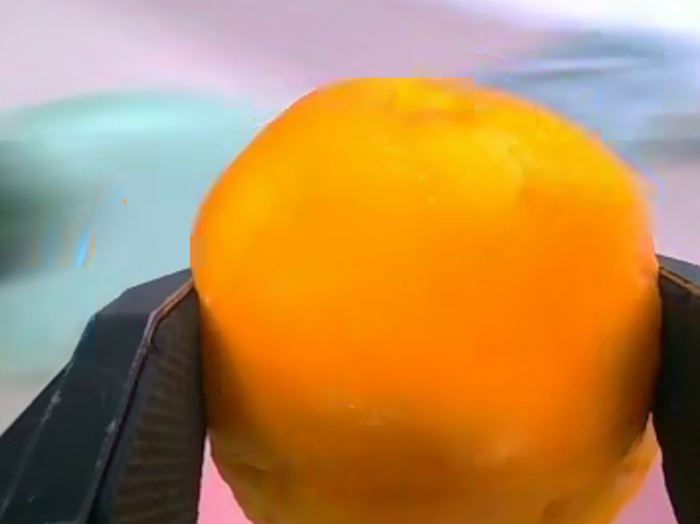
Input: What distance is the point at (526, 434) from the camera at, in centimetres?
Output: Looks like 8 cm.
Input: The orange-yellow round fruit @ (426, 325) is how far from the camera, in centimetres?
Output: I'd estimate 8 cm.
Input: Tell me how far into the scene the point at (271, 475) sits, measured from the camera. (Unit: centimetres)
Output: About 9 cm.
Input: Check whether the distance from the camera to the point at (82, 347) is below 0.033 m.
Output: no
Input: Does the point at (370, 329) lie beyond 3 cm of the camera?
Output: yes
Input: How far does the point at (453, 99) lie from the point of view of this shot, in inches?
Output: Somewhere near 4 in.
